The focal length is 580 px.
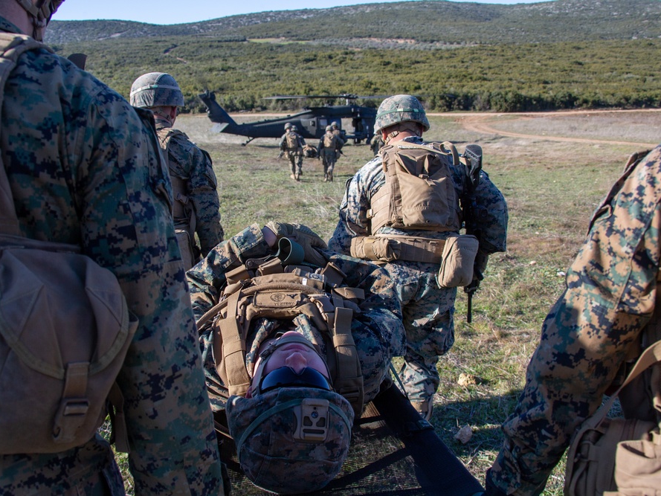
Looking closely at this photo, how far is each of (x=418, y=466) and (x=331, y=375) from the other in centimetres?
58

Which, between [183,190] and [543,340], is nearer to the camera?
[543,340]

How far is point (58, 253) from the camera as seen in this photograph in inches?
45.3

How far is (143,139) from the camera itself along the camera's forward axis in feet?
4.20

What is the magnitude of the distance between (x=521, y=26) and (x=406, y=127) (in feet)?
245

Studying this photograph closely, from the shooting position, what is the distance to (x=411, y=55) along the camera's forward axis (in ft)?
177

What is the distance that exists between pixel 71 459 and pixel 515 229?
7.90 meters

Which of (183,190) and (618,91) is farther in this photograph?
(618,91)

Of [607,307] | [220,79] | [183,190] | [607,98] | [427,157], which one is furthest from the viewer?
[220,79]

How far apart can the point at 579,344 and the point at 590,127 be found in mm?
27187

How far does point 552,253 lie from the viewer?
7.02 metres

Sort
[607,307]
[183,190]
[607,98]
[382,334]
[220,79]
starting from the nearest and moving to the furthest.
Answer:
1. [607,307]
2. [382,334]
3. [183,190]
4. [607,98]
5. [220,79]

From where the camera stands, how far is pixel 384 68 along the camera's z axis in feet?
160

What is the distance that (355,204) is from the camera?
4052 millimetres

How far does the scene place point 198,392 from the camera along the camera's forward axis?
1330 mm

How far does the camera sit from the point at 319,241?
3.10 meters

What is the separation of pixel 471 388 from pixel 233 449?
1.94 metres

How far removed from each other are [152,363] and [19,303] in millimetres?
317

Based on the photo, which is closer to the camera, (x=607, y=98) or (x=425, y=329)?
(x=425, y=329)

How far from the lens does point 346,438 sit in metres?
2.02

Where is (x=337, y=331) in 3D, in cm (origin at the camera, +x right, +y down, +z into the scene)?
(3, 37, 253)

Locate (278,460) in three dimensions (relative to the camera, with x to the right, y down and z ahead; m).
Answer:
(-0.18, 0.72, 1.95)

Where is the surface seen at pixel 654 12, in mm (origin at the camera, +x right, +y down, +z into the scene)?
(37515, -27295, 67622)
